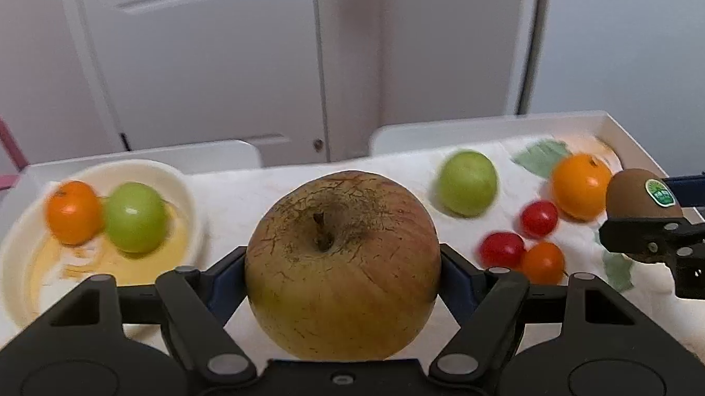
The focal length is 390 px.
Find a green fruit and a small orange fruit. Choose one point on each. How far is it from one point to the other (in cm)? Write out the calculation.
Green fruit: pixel (468, 183), depth ≈ 28.9 cm
Small orange fruit: pixel (74, 209), depth ≈ 26.8 cm
Difference in the image plane ≈ 32.1 cm
Depth difference = 28.9 − 26.8 = 2.1 cm
Distance = √(difference in the image plane² + depth difference²) = √(32.1² + 2.1²) = 32.2 cm
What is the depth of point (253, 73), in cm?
120.9
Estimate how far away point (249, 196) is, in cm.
33.6
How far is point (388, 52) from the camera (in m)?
1.07
